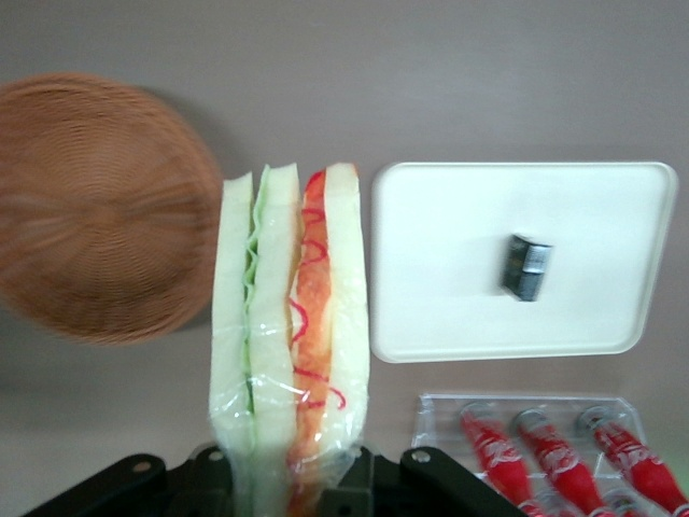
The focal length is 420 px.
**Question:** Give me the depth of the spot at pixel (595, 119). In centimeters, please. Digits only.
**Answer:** 50.2

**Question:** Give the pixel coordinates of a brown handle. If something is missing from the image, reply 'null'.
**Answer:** null

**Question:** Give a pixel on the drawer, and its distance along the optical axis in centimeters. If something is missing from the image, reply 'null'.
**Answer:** null

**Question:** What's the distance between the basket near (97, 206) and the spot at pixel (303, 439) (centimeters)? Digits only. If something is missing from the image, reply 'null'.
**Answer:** 47.7

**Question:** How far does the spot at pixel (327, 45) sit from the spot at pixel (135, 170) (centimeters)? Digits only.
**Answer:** 26.0

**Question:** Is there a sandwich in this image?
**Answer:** yes

